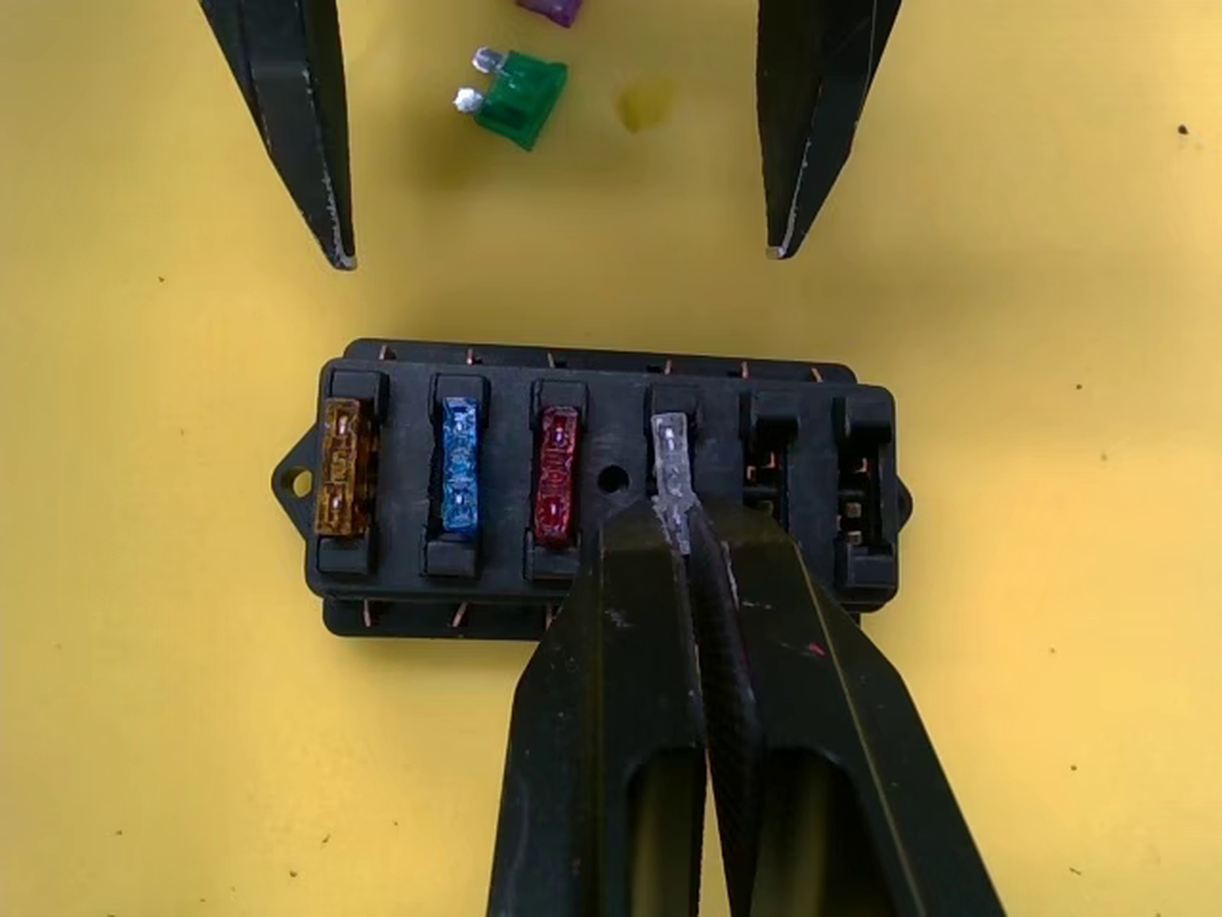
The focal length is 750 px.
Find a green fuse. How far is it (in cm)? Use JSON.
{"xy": [516, 106], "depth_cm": 14.5}
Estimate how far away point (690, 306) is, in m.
0.144
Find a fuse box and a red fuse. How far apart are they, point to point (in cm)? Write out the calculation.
Fuse box: pixel (451, 482), depth ~ 10.4 cm
Red fuse: pixel (562, 421), depth ~ 10.6 cm
Difference in the image plane ~ 1.8 cm
Depth difference = 10.6 - 10.4 = 0.2 cm
Straight-line distance = sqrt(difference in the image plane**2 + depth difference**2) = sqrt(1.8**2 + 0.2**2) = 1.8 cm
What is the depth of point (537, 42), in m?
0.151
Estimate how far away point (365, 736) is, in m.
0.125
